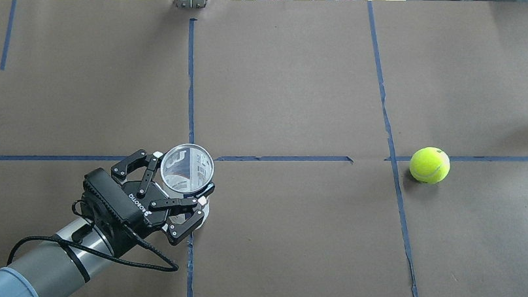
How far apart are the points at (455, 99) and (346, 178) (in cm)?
30.1
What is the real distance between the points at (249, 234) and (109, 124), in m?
0.36
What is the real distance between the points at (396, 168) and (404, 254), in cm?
17.4
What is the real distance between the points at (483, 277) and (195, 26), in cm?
76.5
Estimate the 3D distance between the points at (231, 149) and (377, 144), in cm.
29.1
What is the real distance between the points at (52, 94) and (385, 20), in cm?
74.6
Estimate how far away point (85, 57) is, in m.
0.98
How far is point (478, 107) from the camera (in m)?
0.94
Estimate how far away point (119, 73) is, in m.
0.97
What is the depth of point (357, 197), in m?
0.87
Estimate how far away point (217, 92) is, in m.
0.95
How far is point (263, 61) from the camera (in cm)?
98.3
